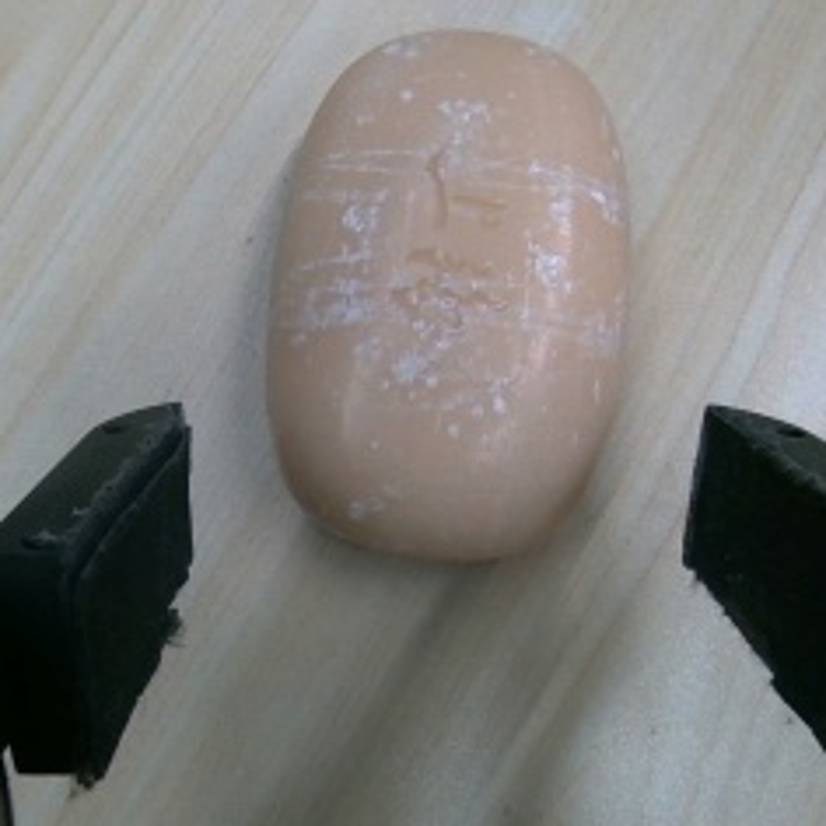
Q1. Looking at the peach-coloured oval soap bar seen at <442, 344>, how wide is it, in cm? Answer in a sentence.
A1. Measured across, the peach-coloured oval soap bar seen at <442, 344> comes to 5.4 centimetres.

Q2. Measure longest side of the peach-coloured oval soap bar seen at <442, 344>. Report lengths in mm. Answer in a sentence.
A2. Lengthwise, the peach-coloured oval soap bar seen at <442, 344> comes in at around 87 millimetres.

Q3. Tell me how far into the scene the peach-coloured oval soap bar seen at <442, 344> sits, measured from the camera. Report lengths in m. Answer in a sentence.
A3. The peach-coloured oval soap bar seen at <442, 344> has a depth from the camera of 0.112 metres.

